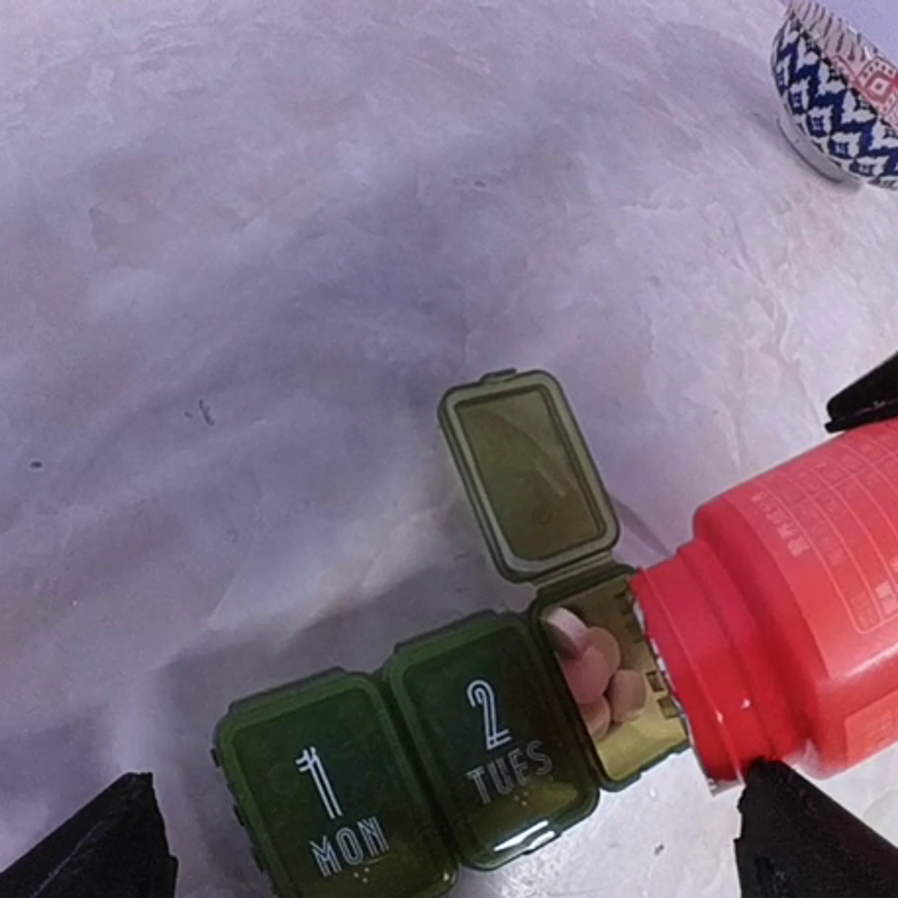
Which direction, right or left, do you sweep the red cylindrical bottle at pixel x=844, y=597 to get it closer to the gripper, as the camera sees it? Left
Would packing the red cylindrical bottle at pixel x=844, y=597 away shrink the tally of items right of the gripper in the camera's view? Yes
